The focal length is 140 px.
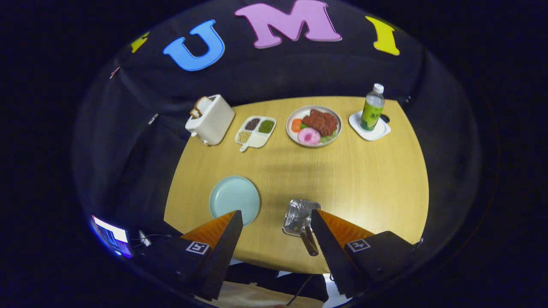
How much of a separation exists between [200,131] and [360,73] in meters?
0.748

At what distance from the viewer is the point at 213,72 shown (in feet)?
1.628

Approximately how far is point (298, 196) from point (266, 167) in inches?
6.14

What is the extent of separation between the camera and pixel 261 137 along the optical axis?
528 mm

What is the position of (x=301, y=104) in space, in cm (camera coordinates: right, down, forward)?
(11.0, -28.6, 58.2)

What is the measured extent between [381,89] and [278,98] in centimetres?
52.7

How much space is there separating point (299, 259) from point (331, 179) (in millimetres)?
285

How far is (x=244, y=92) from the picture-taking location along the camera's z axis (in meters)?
0.638

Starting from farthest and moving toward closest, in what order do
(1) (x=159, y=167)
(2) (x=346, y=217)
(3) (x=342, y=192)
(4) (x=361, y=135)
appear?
(1) (x=159, y=167) → (4) (x=361, y=135) → (3) (x=342, y=192) → (2) (x=346, y=217)

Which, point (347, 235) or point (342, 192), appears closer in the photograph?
point (347, 235)

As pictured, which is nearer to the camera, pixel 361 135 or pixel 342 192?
pixel 342 192

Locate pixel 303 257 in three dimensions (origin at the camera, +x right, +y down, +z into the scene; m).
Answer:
(0.074, 0.311, 0.293)

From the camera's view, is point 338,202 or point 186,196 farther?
point 186,196

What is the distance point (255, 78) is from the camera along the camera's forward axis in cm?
54.8

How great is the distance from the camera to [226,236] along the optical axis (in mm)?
90

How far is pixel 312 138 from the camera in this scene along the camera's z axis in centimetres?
45.9

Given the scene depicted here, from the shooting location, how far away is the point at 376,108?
0.289 m

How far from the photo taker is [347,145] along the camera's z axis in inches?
16.56

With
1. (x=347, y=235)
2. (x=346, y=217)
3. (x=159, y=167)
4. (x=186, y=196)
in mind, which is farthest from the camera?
(x=159, y=167)

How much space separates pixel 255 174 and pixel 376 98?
46.2cm

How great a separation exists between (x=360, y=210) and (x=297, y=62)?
0.645 metres

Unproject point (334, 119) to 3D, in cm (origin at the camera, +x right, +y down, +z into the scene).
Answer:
(20.3, -16.3, 45.4)

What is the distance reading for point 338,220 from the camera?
0.110 m
